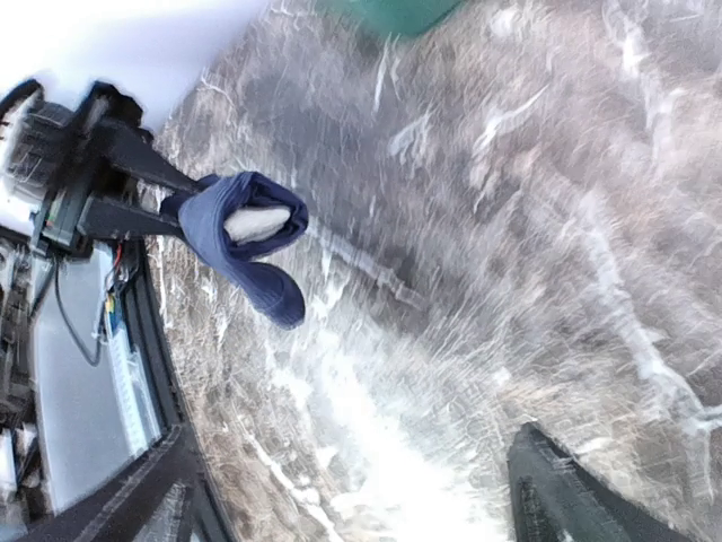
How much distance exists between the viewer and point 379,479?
228 millimetres

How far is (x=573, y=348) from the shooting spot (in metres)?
0.19

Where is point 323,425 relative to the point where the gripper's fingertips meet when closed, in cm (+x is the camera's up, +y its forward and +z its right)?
(-5.8, 16.7, -2.0)

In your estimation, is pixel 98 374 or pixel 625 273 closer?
pixel 625 273

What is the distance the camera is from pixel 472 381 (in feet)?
0.72

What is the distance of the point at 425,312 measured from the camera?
0.25 metres

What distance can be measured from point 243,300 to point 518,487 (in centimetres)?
29.0

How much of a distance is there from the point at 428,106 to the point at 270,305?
21.1 cm

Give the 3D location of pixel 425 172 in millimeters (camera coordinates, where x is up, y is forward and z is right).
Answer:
(73, 277, 56)

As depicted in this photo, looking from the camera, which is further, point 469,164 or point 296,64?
point 296,64

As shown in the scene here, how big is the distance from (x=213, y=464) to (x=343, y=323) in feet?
0.60

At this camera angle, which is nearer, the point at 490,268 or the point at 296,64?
the point at 490,268

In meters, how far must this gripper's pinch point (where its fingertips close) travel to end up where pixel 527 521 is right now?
0.05

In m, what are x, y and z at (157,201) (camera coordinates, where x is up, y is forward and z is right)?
(0.097, 0.491, -0.271)

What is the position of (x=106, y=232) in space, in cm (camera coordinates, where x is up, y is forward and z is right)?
(2.0, 17.1, -12.5)

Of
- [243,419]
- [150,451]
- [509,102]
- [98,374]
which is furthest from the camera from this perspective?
[98,374]

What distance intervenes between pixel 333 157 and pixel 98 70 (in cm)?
48.4

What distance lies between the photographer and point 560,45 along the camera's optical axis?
244 mm

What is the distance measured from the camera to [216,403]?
12.63 inches

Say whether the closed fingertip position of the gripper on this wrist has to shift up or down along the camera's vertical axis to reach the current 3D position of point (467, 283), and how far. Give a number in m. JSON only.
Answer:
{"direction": "up", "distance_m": 0.044}

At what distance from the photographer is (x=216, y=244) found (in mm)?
170

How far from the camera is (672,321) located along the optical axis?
0.16 meters

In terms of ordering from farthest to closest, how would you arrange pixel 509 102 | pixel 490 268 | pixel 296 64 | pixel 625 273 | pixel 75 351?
pixel 75 351, pixel 296 64, pixel 509 102, pixel 490 268, pixel 625 273

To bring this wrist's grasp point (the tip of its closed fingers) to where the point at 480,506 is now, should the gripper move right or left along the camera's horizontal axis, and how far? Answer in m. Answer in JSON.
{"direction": "right", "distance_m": 0.076}

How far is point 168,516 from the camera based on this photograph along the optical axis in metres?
0.08

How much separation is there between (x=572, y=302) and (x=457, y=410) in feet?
0.31

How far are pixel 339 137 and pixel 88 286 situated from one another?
0.50 metres
